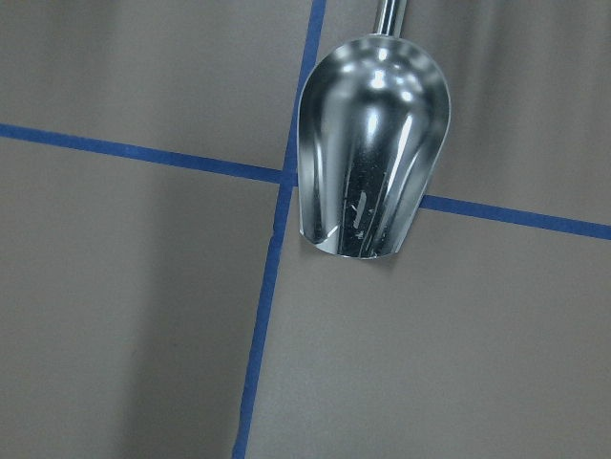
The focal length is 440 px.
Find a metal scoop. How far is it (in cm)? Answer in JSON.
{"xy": [371, 143], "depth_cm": 29.0}
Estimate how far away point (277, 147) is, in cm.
32.9
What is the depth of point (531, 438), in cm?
32.3
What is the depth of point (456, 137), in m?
0.32
